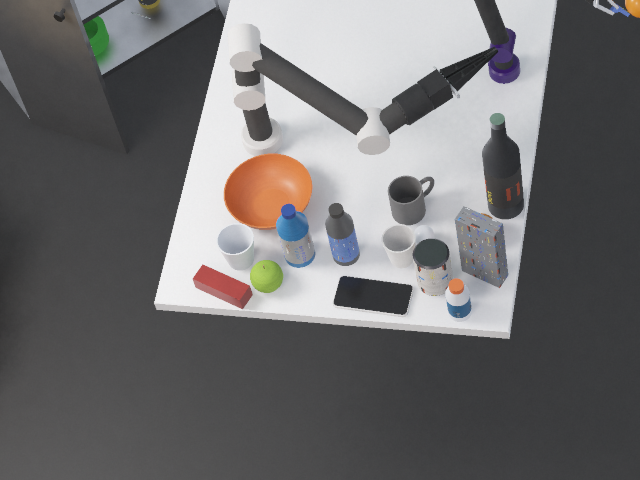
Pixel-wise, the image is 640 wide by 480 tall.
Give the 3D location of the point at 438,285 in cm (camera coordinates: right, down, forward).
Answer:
(24.0, 9.2, 401.7)

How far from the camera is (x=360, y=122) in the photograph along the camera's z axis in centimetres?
406.0

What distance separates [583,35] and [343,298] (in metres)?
1.397

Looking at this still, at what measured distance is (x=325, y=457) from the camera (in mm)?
4568

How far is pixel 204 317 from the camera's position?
4820 mm

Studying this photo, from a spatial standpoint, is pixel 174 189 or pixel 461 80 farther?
pixel 174 189

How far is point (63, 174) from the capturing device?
201.40 inches

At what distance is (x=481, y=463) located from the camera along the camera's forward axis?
14.783ft

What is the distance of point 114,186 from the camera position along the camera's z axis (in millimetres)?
5073

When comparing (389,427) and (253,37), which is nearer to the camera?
(253,37)

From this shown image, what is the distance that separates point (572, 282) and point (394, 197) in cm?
74.5

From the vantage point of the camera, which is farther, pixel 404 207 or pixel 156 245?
pixel 156 245

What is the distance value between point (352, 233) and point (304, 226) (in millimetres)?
99

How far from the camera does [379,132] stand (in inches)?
159.36

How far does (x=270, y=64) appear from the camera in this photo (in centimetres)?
403.9

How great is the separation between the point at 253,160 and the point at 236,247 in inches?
7.87

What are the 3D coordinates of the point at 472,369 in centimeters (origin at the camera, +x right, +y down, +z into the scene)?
(35.6, 30.3, 464.2)
